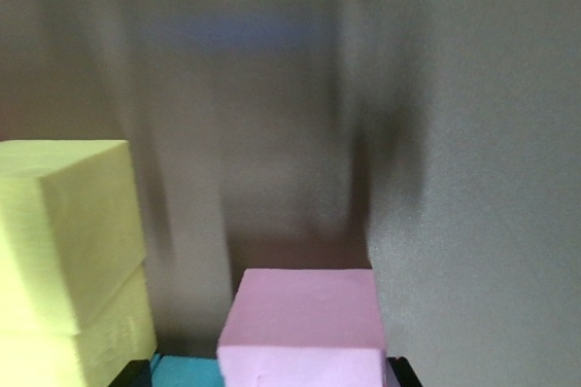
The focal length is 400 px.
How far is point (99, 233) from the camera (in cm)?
15.7
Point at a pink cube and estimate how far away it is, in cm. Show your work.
Location: (301, 347)
Endpoints: (219, 363), (383, 366)
Size in the image = √((383 - 219)² + (366 - 363)²) = 164 px
Actual size ≈ 6.1 cm
Distance = focal length × actual size / size in the image = 400 × 6.1 / 164 = 14.9 cm
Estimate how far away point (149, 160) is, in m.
0.184
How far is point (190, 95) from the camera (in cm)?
17.2
